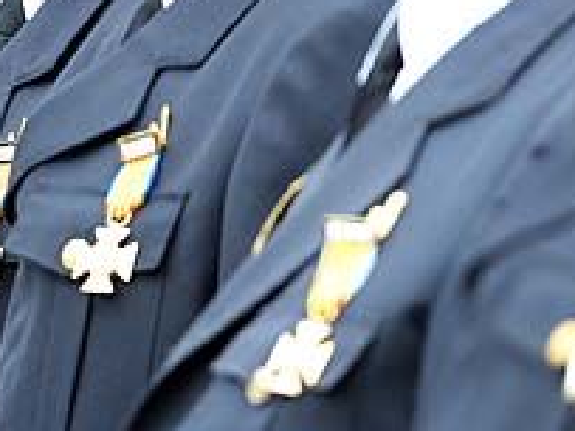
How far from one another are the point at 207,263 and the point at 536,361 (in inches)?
82.4

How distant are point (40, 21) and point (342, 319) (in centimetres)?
244

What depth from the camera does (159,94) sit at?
7.80 meters

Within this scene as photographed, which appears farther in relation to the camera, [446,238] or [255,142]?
[255,142]

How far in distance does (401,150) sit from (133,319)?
115 cm

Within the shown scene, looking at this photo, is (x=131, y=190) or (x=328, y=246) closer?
(x=328, y=246)

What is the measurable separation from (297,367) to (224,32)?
150 cm

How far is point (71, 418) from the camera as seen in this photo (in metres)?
7.63

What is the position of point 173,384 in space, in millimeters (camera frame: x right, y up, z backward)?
(-91, -136, -6676)

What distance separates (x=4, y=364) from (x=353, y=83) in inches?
24.5

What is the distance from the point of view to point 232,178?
745 cm

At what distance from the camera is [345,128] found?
23.3 feet

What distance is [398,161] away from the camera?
6.46m

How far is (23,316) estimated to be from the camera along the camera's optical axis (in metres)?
7.86

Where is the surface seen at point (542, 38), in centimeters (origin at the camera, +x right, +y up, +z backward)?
(20, 14, -653)

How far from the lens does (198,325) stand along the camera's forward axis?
263 inches

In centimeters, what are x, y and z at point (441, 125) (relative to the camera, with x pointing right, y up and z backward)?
(12, 7, -649)

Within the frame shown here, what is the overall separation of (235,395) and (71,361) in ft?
4.23

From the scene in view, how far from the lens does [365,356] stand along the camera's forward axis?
20.3 feet

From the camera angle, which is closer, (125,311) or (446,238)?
(446,238)

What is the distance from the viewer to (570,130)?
19.0ft
